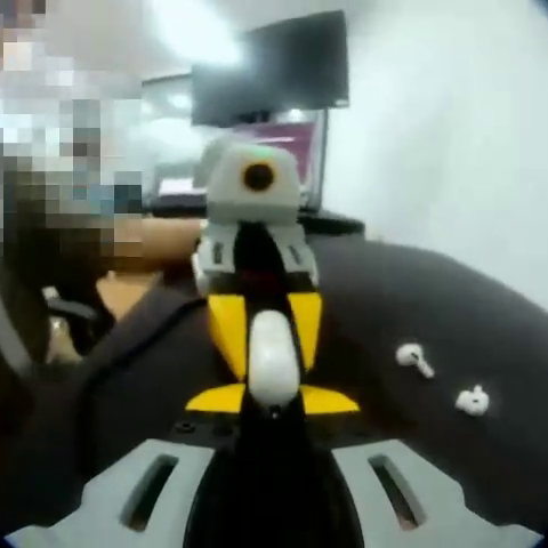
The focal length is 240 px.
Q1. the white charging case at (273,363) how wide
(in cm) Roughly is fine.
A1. About 2 centimetres across.

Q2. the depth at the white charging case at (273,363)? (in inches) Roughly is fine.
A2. 4 inches or so.

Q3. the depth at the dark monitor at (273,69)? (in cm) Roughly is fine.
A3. 55 centimetres.

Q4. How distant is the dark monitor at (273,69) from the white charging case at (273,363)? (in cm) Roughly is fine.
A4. Somewhere around 81 centimetres.

